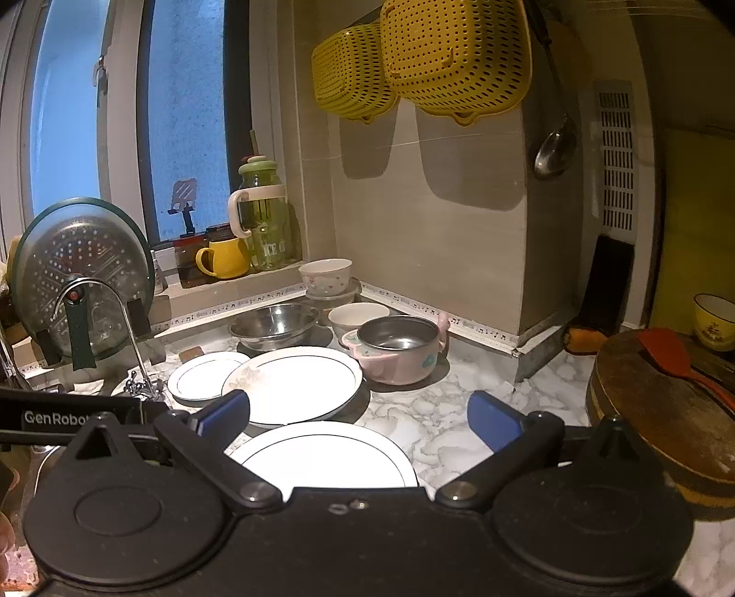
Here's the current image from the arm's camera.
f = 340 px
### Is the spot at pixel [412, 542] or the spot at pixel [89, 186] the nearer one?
The spot at pixel [412, 542]

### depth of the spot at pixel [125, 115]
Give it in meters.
0.511 m

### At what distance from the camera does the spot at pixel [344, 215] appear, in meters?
0.736 m

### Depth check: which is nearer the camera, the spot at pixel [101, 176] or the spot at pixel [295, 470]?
The spot at pixel [295, 470]

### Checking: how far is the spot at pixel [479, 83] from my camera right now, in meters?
0.312 m

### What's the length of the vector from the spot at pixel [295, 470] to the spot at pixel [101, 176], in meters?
0.734 m

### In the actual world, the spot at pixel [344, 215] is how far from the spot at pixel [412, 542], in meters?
0.736 m

